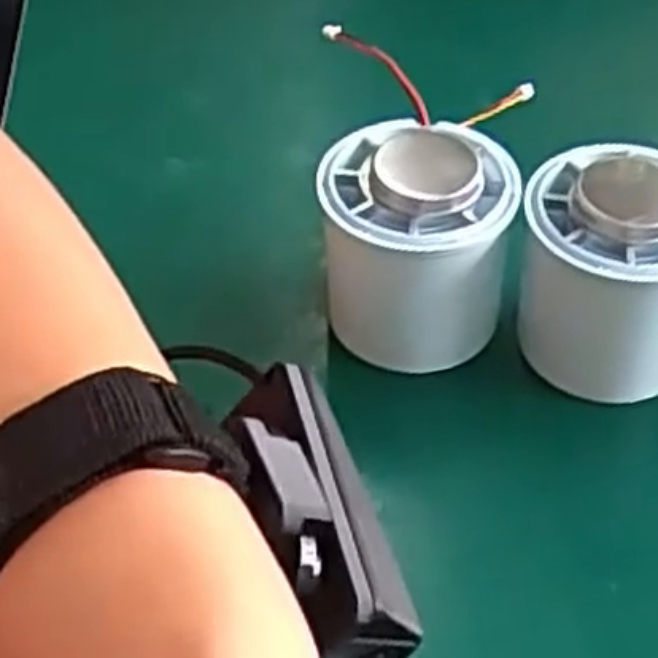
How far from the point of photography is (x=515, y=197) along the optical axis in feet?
0.99

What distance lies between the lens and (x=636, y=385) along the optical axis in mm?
316

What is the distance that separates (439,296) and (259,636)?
0.427ft

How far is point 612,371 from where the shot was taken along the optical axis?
31.2 cm

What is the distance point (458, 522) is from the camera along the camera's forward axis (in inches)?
11.75

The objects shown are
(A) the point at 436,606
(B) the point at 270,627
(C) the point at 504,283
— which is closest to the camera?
(B) the point at 270,627

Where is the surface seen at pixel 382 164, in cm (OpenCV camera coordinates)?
(1.4, -4.5, 30.5)

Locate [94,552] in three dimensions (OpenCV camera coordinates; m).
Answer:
(-0.042, 0.040, 0.213)

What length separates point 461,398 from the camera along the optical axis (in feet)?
1.08

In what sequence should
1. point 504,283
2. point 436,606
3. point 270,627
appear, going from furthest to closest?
point 504,283, point 436,606, point 270,627

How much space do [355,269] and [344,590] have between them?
0.305 ft

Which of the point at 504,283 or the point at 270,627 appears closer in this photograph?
the point at 270,627

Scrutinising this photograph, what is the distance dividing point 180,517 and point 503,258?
0.13m

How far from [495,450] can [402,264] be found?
0.06 m

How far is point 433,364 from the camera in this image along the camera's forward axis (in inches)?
12.84

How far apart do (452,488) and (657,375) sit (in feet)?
0.22

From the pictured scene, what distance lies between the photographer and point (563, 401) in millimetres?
321

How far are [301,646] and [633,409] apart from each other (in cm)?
15.1

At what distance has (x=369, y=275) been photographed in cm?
30.5

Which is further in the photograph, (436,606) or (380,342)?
(380,342)

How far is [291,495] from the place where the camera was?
0.24 metres

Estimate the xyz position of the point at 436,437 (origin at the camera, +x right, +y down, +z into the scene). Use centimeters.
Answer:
(3.0, 3.0, 32.1)

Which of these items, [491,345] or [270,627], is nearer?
[270,627]
